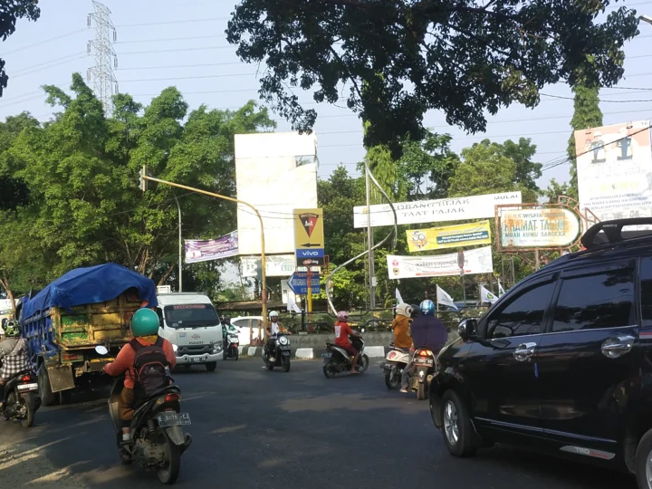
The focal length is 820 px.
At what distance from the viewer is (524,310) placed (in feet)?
22.3

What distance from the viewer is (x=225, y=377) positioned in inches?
724

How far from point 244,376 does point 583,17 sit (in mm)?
11736

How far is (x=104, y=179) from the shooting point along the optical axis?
35271mm

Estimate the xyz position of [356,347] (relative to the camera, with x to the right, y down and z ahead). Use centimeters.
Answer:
(64, 219, 1749)

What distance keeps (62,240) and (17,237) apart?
2.26m

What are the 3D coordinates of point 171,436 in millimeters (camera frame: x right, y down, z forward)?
(-1315, 1638, 6910)

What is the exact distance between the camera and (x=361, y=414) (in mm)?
11086

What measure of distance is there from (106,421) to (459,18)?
7314 millimetres

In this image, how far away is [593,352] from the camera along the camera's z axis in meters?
5.70

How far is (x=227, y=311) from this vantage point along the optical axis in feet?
139

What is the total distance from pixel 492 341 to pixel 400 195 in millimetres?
38234

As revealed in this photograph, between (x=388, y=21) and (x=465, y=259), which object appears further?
(x=465, y=259)

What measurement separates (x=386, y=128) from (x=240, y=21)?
2.55 meters

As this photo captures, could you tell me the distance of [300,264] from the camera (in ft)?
93.7

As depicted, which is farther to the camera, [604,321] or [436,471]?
[436,471]

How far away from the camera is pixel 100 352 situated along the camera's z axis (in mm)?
8206

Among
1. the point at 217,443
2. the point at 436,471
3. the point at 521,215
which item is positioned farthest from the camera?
the point at 521,215

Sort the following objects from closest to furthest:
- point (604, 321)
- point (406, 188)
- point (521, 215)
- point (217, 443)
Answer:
point (604, 321)
point (217, 443)
point (521, 215)
point (406, 188)

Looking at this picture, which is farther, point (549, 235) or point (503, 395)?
point (549, 235)

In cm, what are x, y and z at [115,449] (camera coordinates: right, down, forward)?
(-236, 230, 909)

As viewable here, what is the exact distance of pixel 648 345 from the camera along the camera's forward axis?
5251 mm

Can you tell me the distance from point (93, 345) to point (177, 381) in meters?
4.03
